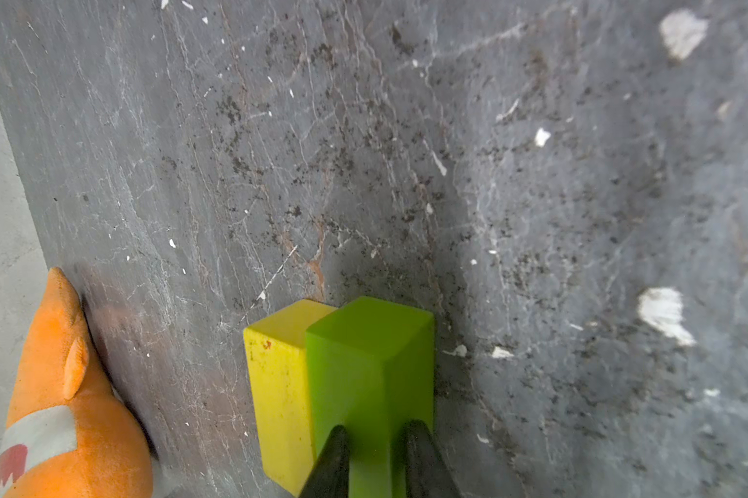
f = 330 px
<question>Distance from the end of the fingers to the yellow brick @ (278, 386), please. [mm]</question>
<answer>37 mm</answer>
